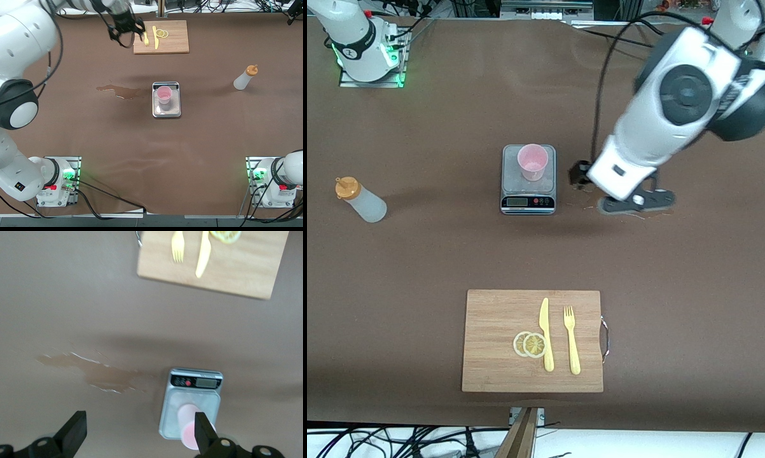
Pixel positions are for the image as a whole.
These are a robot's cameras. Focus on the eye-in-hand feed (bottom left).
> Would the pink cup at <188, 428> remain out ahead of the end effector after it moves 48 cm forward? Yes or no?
No
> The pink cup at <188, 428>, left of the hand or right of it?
right
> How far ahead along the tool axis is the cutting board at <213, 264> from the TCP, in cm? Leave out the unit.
26.9
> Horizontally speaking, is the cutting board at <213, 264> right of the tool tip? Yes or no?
Yes
